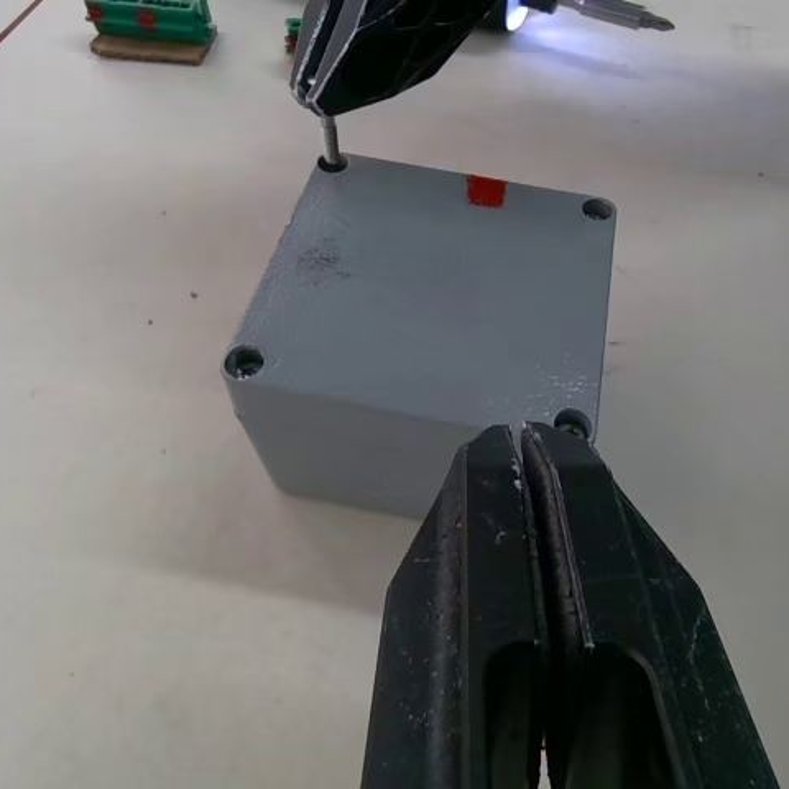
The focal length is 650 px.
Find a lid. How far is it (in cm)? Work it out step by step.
Pixel: (421, 296)
Endpoints: (271, 268), (604, 325)
Size in pixels = sqrt((604 - 271)^2 + (325 - 268)^2) = 338 px
Physical size: about 7.4 cm
Depth = focal length * physical size / size in pixels = 650 * 7.4 / 338 = 14.2 cm
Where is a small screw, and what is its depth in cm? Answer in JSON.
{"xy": [331, 145], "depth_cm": 15.7}
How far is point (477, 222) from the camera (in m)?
0.154
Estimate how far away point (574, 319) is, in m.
0.140
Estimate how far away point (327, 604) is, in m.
0.157
